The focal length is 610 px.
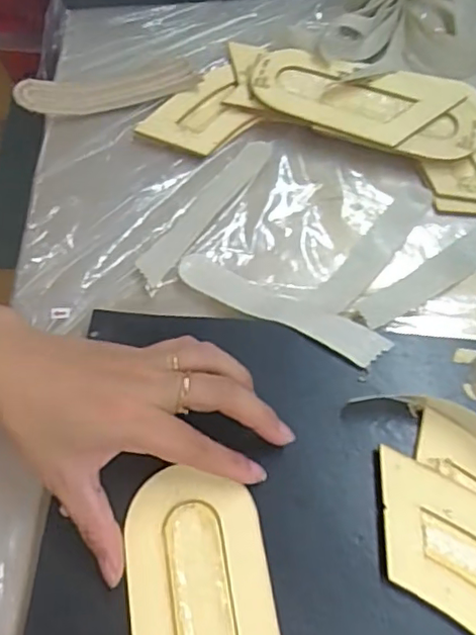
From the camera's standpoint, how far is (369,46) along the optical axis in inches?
18.82

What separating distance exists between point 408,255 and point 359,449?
0.146 m

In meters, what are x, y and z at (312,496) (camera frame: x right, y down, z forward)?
(0.041, 0.096, 0.341)

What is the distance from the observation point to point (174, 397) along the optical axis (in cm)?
31.9

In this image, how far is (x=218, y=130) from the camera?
457 millimetres

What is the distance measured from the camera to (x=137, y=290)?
1.331ft

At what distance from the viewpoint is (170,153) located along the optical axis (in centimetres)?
45.6

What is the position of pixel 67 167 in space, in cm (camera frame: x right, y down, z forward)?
(-13.1, -11.5, 45.5)

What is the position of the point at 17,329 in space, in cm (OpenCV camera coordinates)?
(-11.7, 0.5, 32.7)

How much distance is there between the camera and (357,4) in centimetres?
49.4

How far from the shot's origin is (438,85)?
461 millimetres

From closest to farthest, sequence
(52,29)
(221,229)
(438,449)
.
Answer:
(438,449) → (221,229) → (52,29)

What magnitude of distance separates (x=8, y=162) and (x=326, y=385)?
1.110m

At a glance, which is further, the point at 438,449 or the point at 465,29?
the point at 465,29

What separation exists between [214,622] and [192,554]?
0.032 meters

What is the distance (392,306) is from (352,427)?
89 mm

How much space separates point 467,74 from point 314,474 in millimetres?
360

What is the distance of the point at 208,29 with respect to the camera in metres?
0.510

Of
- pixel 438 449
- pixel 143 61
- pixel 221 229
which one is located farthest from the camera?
pixel 143 61

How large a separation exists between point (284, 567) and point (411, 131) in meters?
0.309

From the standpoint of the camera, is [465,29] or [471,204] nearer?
[471,204]

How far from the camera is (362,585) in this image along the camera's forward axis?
1.062 feet

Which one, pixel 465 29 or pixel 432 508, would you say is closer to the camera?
pixel 432 508
